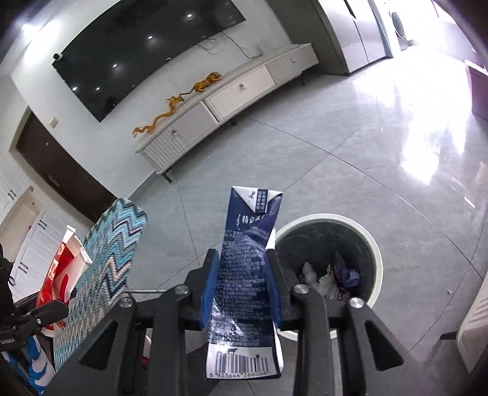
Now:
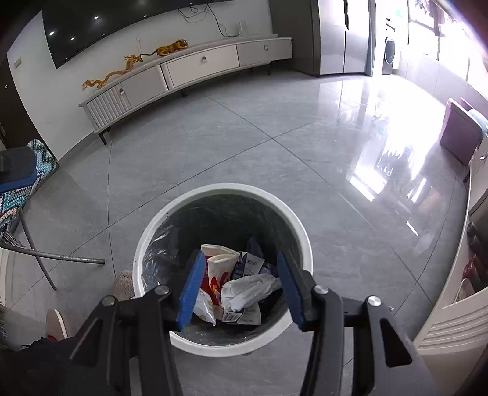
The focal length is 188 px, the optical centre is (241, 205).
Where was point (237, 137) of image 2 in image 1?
[298, 158]
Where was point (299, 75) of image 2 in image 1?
[331, 77]
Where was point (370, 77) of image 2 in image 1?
[393, 59]
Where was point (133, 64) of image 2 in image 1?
[175, 104]
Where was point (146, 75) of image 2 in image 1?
[193, 113]
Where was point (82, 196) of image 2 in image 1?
[161, 234]
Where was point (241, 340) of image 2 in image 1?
hidden
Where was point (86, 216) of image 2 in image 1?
[170, 251]
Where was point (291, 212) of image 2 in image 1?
[363, 229]
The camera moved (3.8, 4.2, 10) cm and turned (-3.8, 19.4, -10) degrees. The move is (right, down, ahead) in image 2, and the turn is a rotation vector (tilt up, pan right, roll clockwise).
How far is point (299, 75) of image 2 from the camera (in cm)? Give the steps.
Match in image 1: (331, 77)
Lens distortion: too large to triangulate
Depth by eye ≈ 133.9 cm
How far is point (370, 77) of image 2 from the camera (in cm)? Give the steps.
Match in image 1: (393, 59)
Lens distortion: too large to triangulate
Depth by eye ≈ 139.8 cm
